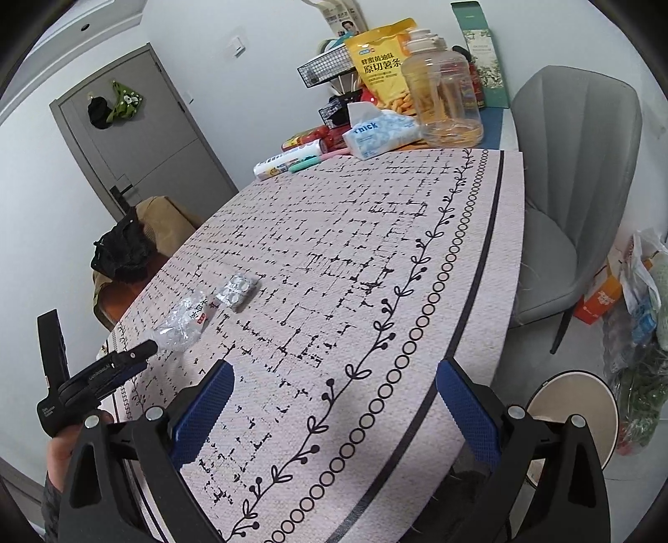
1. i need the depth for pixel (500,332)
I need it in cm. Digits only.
15.0
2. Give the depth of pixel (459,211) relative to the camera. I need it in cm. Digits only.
25.1
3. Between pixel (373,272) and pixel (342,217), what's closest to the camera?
pixel (373,272)
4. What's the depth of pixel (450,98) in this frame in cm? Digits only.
30.8
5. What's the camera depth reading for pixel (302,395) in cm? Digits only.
17.9
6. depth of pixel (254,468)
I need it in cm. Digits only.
14.7
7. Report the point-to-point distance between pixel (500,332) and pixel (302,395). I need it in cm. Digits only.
15.1
